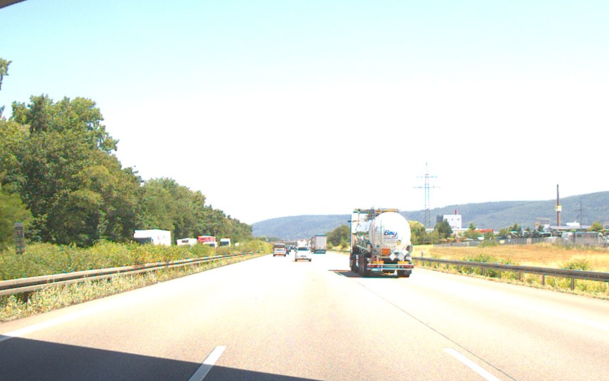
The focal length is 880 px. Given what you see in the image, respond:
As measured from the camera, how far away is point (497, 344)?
1386 cm

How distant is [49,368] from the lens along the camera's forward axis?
10.7m

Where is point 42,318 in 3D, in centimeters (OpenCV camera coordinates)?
(-539, 250, 1805)

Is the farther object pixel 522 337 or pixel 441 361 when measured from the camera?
pixel 522 337

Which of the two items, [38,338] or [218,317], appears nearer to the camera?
[38,338]

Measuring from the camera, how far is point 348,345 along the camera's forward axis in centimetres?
1333

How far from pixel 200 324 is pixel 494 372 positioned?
764 centimetres

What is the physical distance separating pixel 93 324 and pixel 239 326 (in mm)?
2828

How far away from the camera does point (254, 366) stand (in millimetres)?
11134

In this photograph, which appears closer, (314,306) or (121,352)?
(121,352)

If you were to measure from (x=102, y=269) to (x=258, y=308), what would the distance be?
794cm

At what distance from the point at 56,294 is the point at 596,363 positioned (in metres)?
13.8

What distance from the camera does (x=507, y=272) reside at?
4471 cm

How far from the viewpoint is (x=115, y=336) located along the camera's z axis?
14.5 meters

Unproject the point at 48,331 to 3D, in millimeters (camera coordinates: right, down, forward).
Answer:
(-4443, 2324, 15186)

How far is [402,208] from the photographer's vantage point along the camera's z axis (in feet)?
148

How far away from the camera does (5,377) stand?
9916 millimetres

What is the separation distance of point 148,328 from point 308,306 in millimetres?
6597

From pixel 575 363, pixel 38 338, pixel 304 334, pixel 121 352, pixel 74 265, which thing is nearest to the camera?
pixel 575 363

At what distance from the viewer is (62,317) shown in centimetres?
1804

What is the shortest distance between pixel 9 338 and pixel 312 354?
5.11m

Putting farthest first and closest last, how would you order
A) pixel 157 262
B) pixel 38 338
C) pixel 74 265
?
pixel 157 262, pixel 74 265, pixel 38 338

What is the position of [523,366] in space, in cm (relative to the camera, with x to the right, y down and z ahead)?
(284, 217, 1121)
